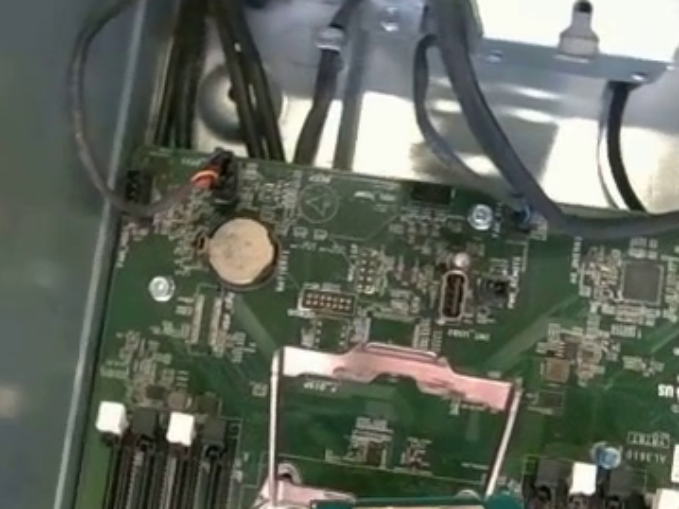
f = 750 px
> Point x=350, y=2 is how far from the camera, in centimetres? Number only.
25.1
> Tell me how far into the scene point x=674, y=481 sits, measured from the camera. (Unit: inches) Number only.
8.5
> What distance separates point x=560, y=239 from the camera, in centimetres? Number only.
23.0
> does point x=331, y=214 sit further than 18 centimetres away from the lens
Yes
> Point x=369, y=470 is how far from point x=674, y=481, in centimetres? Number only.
9.2
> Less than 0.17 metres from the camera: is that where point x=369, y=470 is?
No
